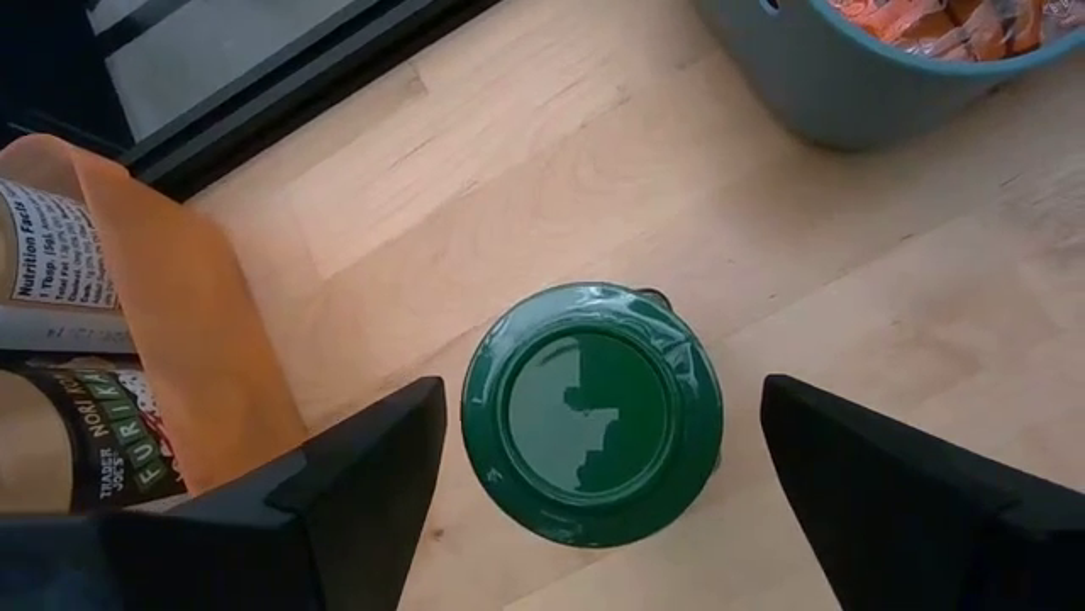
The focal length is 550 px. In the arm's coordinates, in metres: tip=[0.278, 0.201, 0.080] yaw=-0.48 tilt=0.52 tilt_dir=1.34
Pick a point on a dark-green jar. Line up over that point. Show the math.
Dark-green jar: pixel (592, 413)
Spot straight below the gripper: (597, 406)
Gap right in the picture ≈ 0.000 m
Gap up in the picture ≈ -0.001 m
Picture right, in the arm's axes = (cos(yaw), sin(yaw)) = (cos(-0.48), sin(-0.48)) = (0.887, -0.462)
Picture up, in the arm's axes = (-sin(yaw), cos(yaw)) = (0.462, 0.887)
Move = gap right * picture right + gap up * picture up = 0.000 * (0.887, -0.462) + (-0.001) * (0.462, 0.887) = (0.000, -0.001) m
Target = tip + move = (0.278, 0.201) + (0.000, -0.001) = (0.278, 0.200) m
Length of the move = sqrt(0.000^2 + (-0.001)^2) = 0.001 m
Lined up before the move (within 0.02 m)? 0.001 < 0.02, so yes
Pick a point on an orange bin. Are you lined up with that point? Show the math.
Orange bin: pixel (170, 323)
Spot straight below the gripper: (597, 406)
Gap right in the picture ≈ -0.137 m
Gap up in the picture ≈ 0.025 m
Picture right, in the arm's axes = (cos(yaw), sin(yaw)) = (cos(-0.48), sin(-0.48)) = (0.887, -0.462)
Picture up, in the arm's axes = (-sin(yaw), cos(yaw)) = (0.462, 0.887)
Move = gap right * picture right + gap up * picture up = -0.137 * (0.887, -0.462) + 0.025 * (0.462, 0.887) = (-0.110, 0.085) m
Target = tip + move = (0.278, 0.201) + (-0.110, 0.085) = (0.168, 0.286) m
Length of the move = sqrt((-0.110)^2 + 0.085^2) = 0.139 m
Lined up (within 0.02 m)? 0.139 >= 0.02, so no
